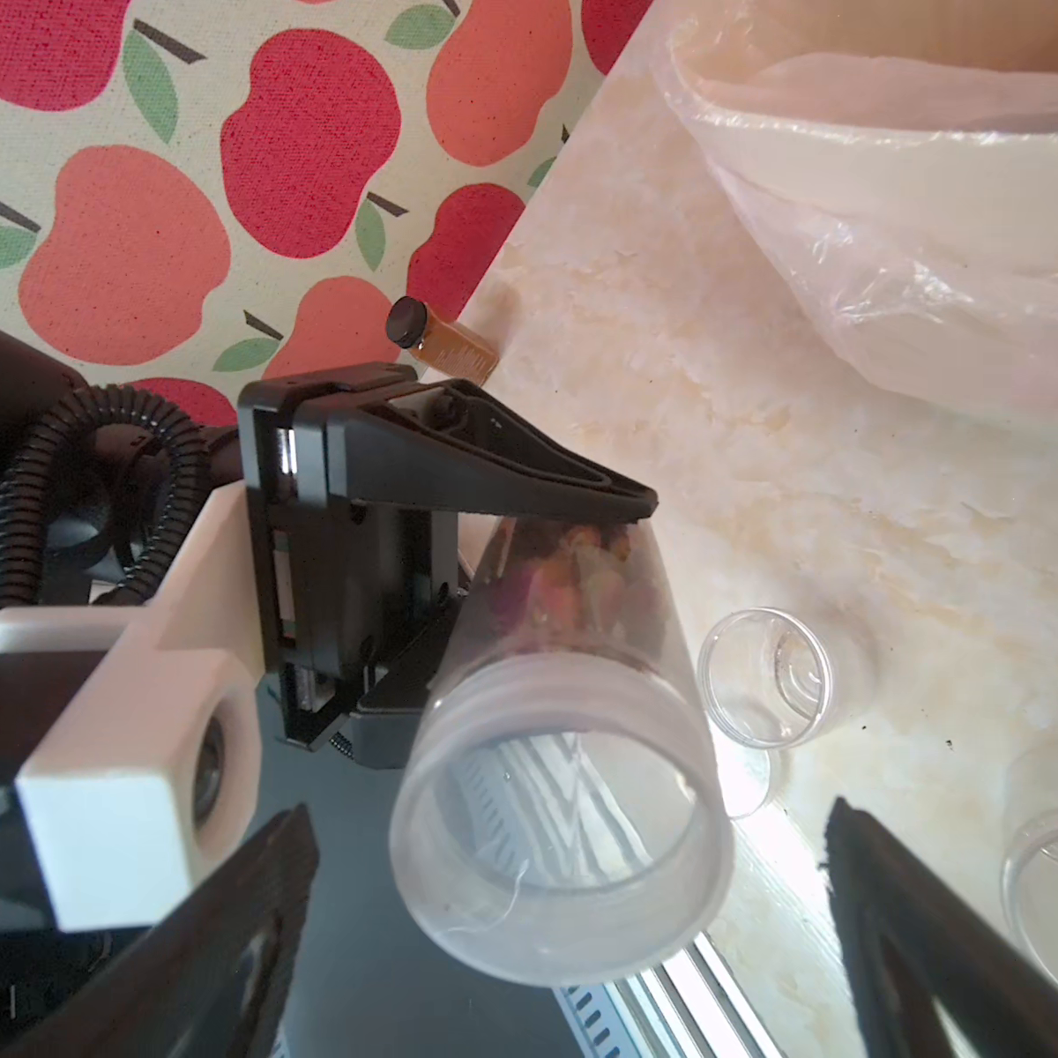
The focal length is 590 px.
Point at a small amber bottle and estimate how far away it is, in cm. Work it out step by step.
Pixel: (446, 346)
Opposite edges: (390, 313), (490, 372)
Size in pixels = sqrt((490 - 390)^2 + (372 - 313)^2) = 116 px
Real size: about 11.0 cm
Depth = focal length * real size / size in pixels = 590 * 11.0 / 116 = 55.9 cm
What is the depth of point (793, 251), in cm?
19.7
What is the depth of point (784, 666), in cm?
39.3
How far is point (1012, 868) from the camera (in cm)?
30.0
